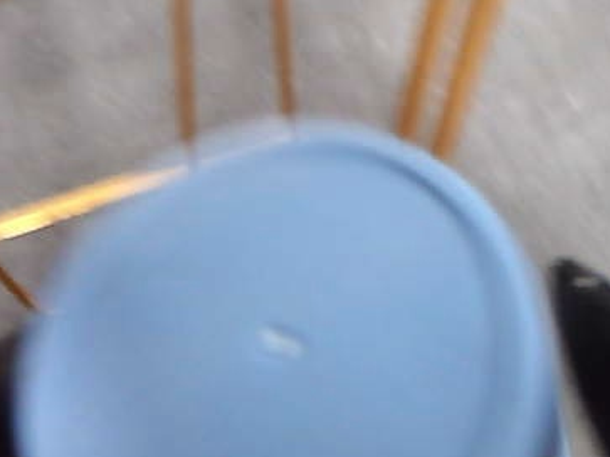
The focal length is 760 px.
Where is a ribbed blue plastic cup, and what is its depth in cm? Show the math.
Position in the image: (296, 343)
Edge pixels: (29, 330), (550, 330)
Apparent size = 550 - 29 = 521 px
True size ~ 5.6 cm
Depth = focal length * true size / apparent size = 760 * 5.6 / 521 = 8.2 cm
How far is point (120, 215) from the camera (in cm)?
8.8
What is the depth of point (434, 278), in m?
0.087
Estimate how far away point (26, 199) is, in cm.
25.5
